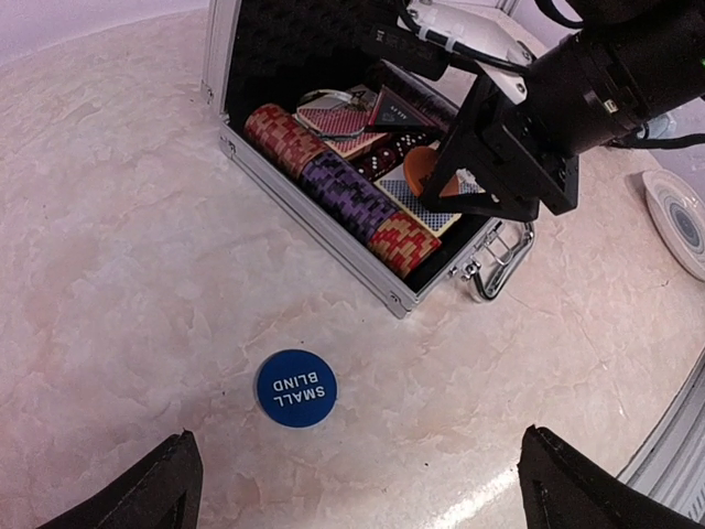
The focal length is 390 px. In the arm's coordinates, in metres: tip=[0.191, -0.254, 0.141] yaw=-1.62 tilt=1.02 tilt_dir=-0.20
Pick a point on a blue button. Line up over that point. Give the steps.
Blue button: pixel (297, 386)
Going straight down, the gripper lands at: (305, 468)
Gap right in the image ≈ -0.006 m
Gap up in the image ≈ 0.051 m
Image right, in the arm's axes = (cos(yaw), sin(yaw)) = (cos(-1.62), sin(-1.62)) = (-0.049, -0.999)
Image up, in the arm's axes = (-sin(yaw), cos(yaw)) = (0.999, -0.049)
Move = gap right × image right + gap up × image up = -0.006 × (-0.049, -0.999) + 0.051 × (0.999, -0.049) = (0.051, 0.003) m
Goal = tip + move = (0.191, -0.254) + (0.051, 0.003) = (0.242, -0.251) m
Distance to move = √(0.051² + 0.003²) = 0.051 m
Lined up already (within 0.02 m)? 0.051 ≥ 0.02, so no
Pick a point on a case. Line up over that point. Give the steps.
Case: pixel (262, 43)
Going straight down, the gripper lands at: (305, 468)
Gap right in the image ≈ -0.058 m
Gap up in the image ≈ 0.259 m
Image right, in the arm's axes = (cos(yaw), sin(yaw)) = (cos(-1.62), sin(-1.62)) = (-0.049, -0.999)
Image up, in the arm's axes = (-sin(yaw), cos(yaw)) = (0.999, -0.049)
Move = gap right × image right + gap up × image up = -0.058 × (-0.049, -0.999) + 0.259 × (0.999, -0.049) = (0.262, 0.045) m
Goal = tip + move = (0.191, -0.254) + (0.262, 0.045) = (0.453, -0.209) m
Distance to move = √(0.262² + 0.045²) = 0.266 m
Lined up already (within 0.02 m)? 0.266 ≥ 0.02, so no
